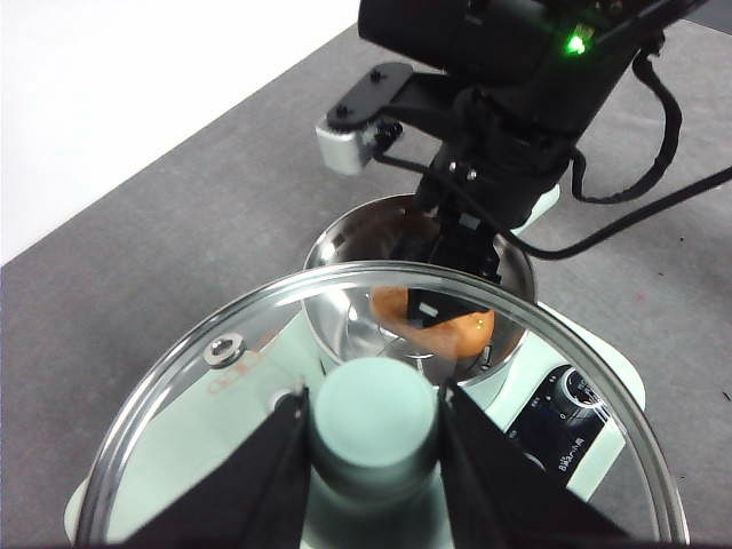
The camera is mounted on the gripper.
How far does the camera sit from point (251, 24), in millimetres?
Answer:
632
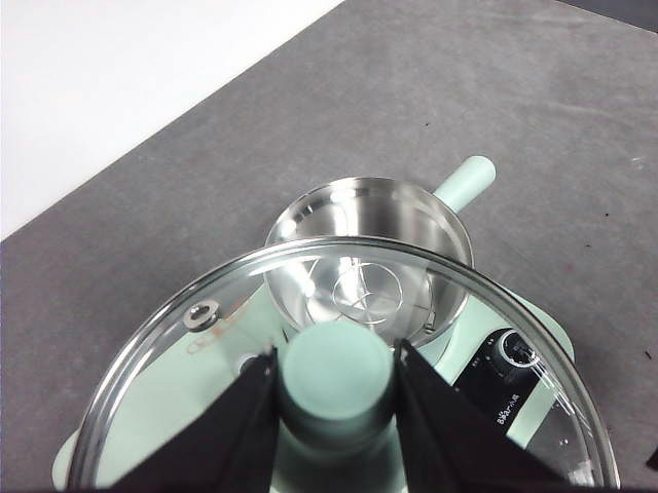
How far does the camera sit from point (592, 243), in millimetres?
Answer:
507
